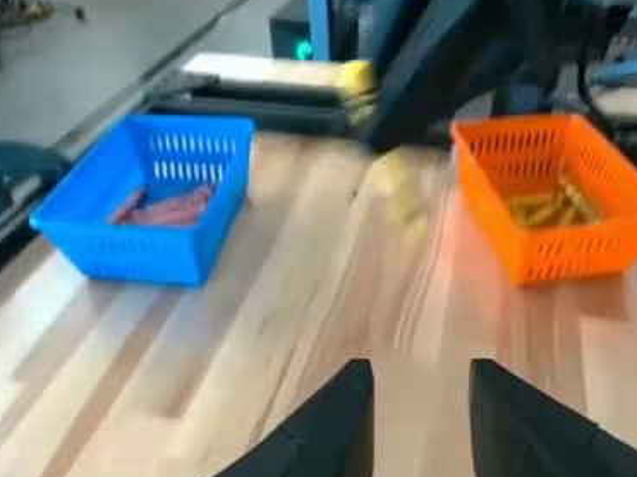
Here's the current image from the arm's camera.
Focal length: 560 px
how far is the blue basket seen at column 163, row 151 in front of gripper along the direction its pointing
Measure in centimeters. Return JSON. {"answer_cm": 38.2}
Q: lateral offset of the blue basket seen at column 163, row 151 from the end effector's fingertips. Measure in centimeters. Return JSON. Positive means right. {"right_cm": -19.0}
